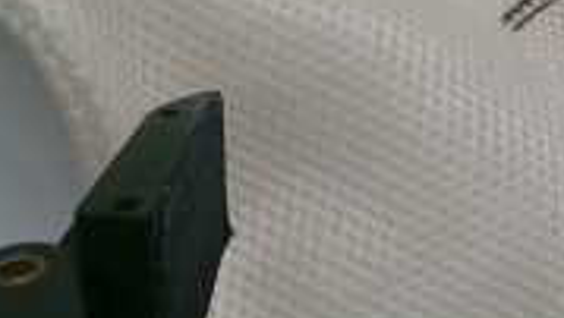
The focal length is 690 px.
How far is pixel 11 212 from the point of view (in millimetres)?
172

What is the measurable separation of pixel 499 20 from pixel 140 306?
18.3 cm

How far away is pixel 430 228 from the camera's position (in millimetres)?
174

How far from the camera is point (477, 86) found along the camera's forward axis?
0.600ft

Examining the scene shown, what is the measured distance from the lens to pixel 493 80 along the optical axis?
187 mm

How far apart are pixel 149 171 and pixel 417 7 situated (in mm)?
131

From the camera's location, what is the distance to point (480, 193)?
175 mm

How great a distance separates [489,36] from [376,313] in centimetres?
9.1

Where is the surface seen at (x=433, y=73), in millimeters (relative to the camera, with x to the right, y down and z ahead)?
(40, -23, 179)

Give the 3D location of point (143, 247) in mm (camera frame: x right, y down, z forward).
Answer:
(-15, 10, 77)

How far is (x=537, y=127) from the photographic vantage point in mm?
185

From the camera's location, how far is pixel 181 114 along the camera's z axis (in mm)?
102

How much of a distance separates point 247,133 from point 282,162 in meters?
0.011

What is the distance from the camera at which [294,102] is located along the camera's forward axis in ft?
0.569

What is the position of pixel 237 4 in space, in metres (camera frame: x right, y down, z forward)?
(-0.011, -0.038, 0.170)

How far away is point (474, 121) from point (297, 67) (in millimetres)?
49

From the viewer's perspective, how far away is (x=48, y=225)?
0.173 meters

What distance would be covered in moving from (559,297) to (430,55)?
0.071m
